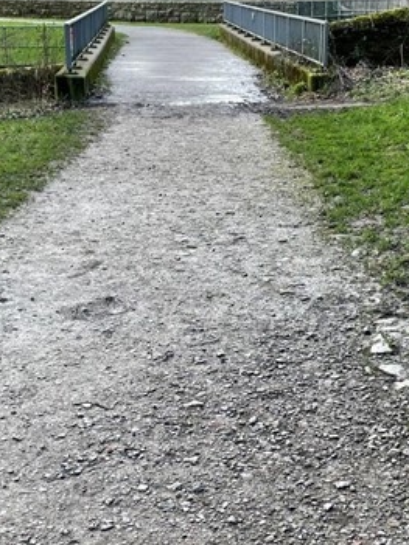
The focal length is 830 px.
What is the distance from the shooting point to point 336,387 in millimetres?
4196

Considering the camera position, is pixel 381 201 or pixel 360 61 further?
pixel 360 61

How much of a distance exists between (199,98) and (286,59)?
2960mm

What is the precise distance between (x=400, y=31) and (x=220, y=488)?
14504mm

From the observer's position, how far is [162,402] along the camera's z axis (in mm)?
4126

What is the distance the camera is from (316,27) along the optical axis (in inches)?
617

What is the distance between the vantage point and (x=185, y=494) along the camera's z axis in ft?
11.1

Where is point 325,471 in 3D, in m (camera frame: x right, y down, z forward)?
(0.51, 0.84, 3.49)

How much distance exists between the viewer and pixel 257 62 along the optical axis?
20.5 metres

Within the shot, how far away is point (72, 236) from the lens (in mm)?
6967

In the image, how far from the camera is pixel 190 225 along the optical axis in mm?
7230

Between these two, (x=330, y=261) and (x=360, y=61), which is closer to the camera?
(x=330, y=261)

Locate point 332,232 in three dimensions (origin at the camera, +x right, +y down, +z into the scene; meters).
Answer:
(1.05, -0.33, 6.79)

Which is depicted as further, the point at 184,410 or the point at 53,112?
the point at 53,112

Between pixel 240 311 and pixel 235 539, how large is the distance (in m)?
2.28

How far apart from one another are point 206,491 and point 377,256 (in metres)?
3.09

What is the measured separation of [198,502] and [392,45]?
14.5 meters

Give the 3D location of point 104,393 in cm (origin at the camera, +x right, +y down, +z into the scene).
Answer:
(-51, 62, 424)

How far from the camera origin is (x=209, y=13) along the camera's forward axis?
4229cm

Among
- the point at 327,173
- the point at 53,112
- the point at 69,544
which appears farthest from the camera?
the point at 53,112

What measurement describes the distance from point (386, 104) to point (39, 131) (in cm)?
496

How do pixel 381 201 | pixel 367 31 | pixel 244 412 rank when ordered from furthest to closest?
pixel 367 31 → pixel 381 201 → pixel 244 412

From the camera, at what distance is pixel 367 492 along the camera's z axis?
3321 millimetres
